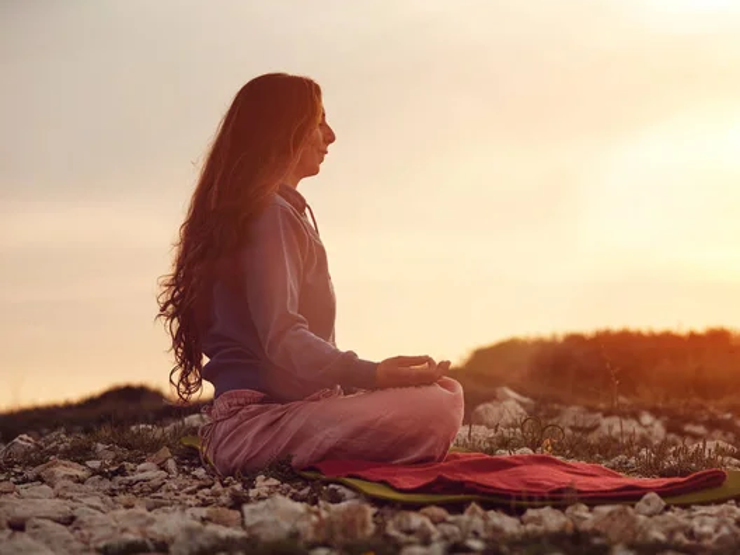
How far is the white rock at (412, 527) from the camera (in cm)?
462.5
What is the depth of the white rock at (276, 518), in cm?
473.8
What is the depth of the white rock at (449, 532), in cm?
453.5
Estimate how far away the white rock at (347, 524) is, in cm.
454.3
